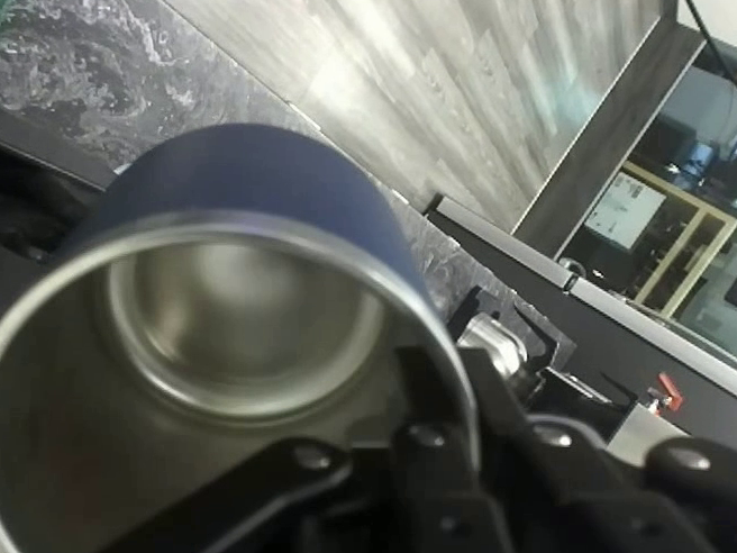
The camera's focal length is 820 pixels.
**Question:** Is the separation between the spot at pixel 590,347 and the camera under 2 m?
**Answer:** no

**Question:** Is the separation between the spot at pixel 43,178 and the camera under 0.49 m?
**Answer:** yes

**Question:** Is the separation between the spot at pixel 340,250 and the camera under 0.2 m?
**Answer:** yes

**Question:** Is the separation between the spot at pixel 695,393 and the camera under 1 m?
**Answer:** no

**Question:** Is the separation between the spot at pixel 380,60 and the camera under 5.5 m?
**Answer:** yes

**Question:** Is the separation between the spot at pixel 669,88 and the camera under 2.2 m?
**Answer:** no

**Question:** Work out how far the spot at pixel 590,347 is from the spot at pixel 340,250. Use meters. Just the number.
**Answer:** 3.43

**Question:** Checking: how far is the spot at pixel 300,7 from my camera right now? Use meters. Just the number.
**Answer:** 2.12

